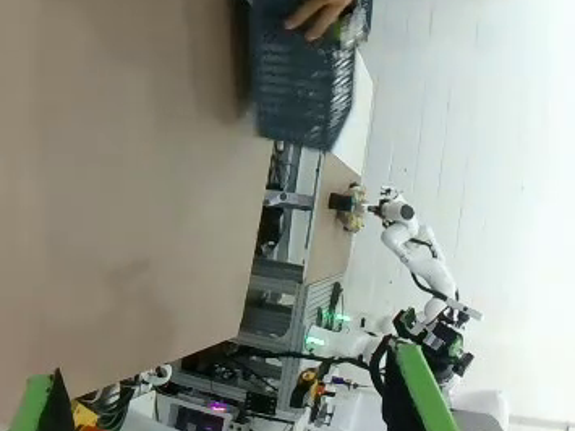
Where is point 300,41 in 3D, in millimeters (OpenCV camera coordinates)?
(24, -261, 861)

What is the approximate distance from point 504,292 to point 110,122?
3844mm

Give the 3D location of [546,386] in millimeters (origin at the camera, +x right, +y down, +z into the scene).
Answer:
(1873, 1211, 3825)

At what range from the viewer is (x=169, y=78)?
707mm

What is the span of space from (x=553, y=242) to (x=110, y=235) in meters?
3.92

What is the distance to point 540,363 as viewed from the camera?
3.86 meters

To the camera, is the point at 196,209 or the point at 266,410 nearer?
the point at 196,209

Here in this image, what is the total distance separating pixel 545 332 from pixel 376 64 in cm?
232.4

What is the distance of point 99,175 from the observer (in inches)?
23.47

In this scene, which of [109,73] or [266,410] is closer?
[109,73]

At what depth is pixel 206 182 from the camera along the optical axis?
877 millimetres

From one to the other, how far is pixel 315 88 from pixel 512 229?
3.50 m

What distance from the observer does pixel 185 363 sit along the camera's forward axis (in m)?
2.88

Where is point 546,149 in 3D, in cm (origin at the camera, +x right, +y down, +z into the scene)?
(190.8, -45.4, 402.1)

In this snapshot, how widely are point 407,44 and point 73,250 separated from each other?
4120 mm

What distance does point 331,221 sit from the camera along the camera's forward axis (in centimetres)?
286.4

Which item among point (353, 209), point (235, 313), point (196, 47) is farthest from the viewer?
point (353, 209)

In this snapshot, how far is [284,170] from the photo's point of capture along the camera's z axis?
3.90 metres

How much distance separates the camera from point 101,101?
57.7 cm

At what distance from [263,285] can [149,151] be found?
6.913 ft

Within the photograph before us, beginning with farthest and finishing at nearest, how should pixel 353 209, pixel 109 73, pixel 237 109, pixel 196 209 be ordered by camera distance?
pixel 353 209 > pixel 237 109 > pixel 196 209 > pixel 109 73

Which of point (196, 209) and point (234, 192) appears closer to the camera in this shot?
point (196, 209)

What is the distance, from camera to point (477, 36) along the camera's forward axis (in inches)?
165.74
